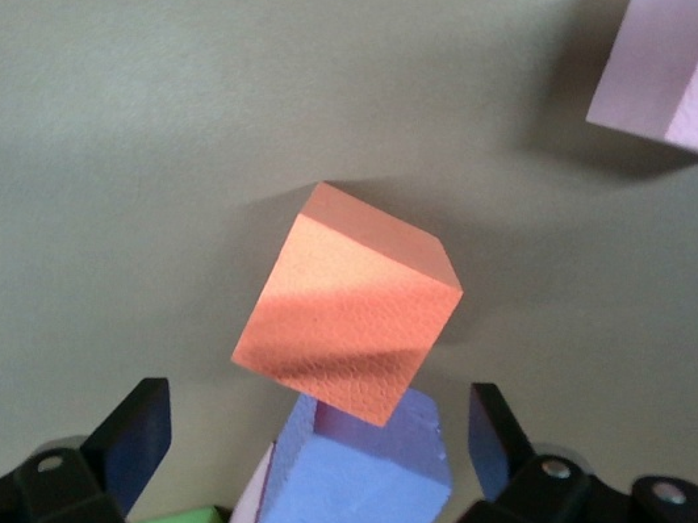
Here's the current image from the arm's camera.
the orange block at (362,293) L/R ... right
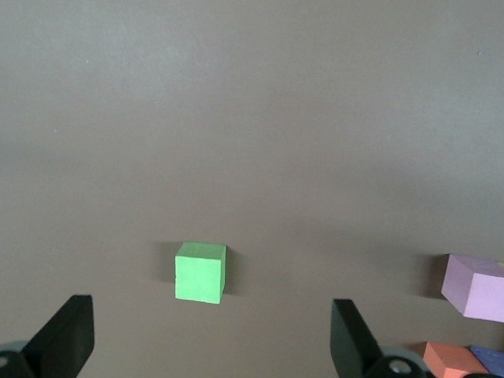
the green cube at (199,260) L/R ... left
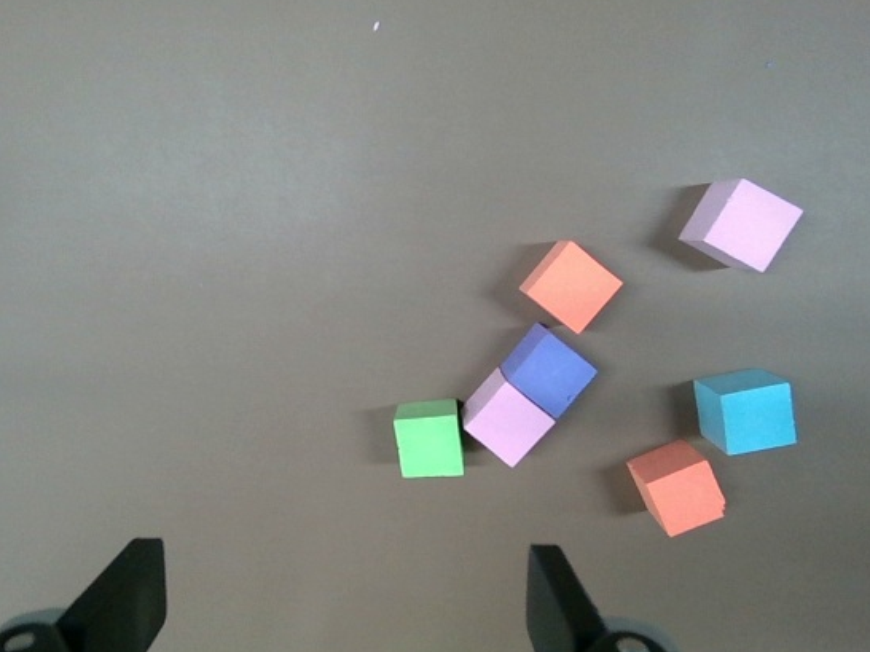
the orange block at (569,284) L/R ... right
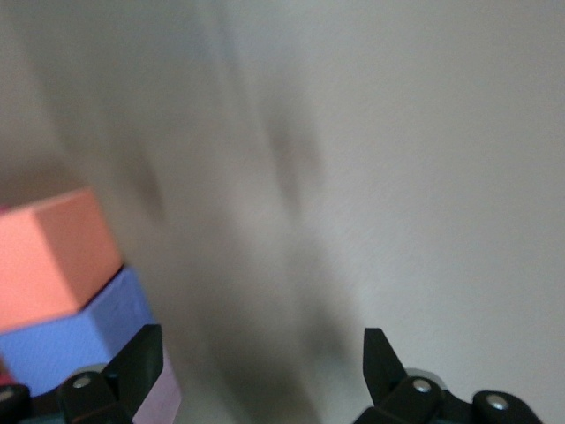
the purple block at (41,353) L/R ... left
